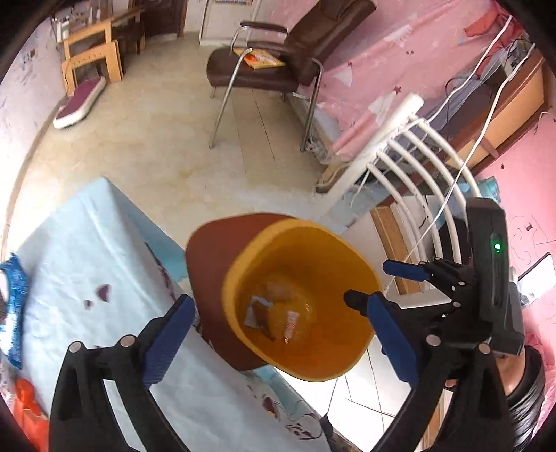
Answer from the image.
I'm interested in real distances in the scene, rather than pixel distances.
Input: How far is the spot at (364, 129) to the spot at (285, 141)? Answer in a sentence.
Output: Between the spot at (364, 129) and the spot at (285, 141), the distance is 0.649 m.
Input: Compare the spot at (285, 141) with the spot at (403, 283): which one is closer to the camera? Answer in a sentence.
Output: In this photo, of the spot at (285, 141) and the spot at (403, 283), the one closer to the camera is the spot at (403, 283).
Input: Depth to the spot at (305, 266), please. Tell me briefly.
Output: The camera depth at the spot at (305, 266) is 0.438 m.
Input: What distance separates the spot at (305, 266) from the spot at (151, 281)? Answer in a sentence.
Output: The real-world distance between the spot at (305, 266) and the spot at (151, 281) is approximately 0.337 m.
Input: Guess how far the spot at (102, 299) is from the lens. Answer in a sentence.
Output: Relative to the camera, the spot at (102, 299) sits at a depth of 0.116 m.
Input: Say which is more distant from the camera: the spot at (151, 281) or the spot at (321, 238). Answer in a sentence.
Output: Between the spot at (151, 281) and the spot at (321, 238), the object deeper in the scene is the spot at (321, 238).
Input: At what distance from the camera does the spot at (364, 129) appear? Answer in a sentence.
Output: The z-distance from the camera to the spot at (364, 129) is 0.700 m.
